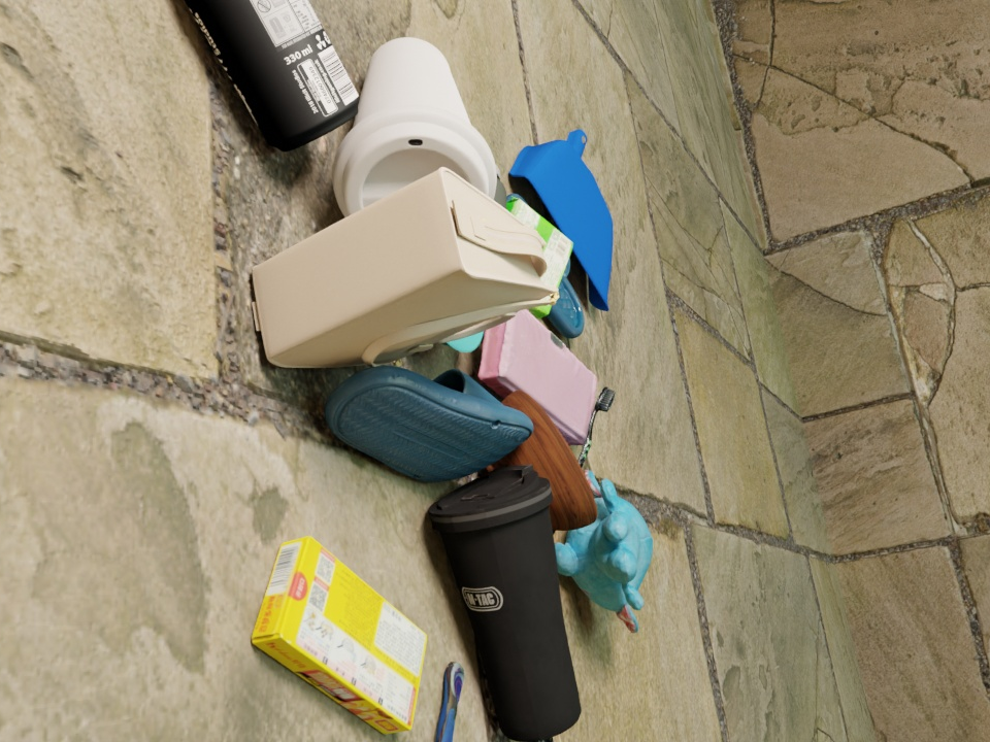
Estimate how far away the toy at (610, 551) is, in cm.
100.2
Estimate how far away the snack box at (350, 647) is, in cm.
65.6
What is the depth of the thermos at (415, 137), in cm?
82.7
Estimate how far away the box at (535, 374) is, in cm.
101.2
